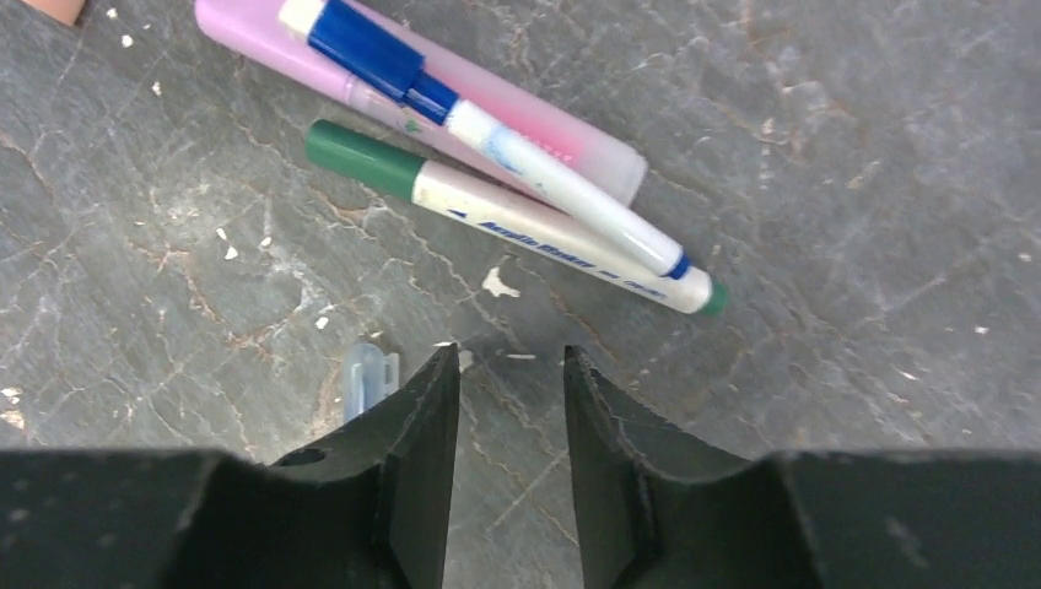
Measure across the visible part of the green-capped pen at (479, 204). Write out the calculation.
True size ≈ 12.6 cm
Edges: (307, 135), (723, 303)
Size in pixels = sqrt((723 - 307)^2 + (303 - 135)^2) = 449 px
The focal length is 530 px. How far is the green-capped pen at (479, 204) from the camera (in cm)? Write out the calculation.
Distance from the camera = focal length * true size / size in pixels = 530 * 12.6 / 449 = 14.9 cm
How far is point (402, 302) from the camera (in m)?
0.154
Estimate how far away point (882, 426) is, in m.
0.170
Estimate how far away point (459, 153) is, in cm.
13.6
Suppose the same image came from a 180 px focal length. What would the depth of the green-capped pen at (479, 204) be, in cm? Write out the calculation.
Distance from the camera = focal length * true size / size in pixels = 180 * 12.6 / 449 = 5.1 cm
